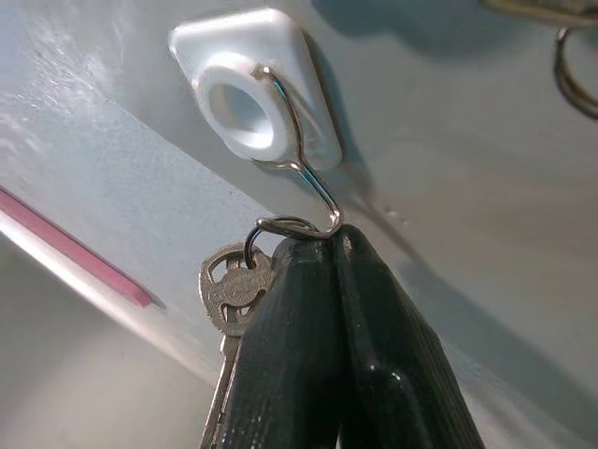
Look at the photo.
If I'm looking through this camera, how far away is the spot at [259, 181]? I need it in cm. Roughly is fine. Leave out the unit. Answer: 14
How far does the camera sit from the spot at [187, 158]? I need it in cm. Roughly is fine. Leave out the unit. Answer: 16
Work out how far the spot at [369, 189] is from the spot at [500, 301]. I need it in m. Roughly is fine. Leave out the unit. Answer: 0.05
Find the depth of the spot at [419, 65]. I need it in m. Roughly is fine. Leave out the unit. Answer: 0.07
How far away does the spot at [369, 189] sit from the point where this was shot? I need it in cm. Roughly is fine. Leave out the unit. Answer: 10
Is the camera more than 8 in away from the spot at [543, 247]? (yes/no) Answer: No
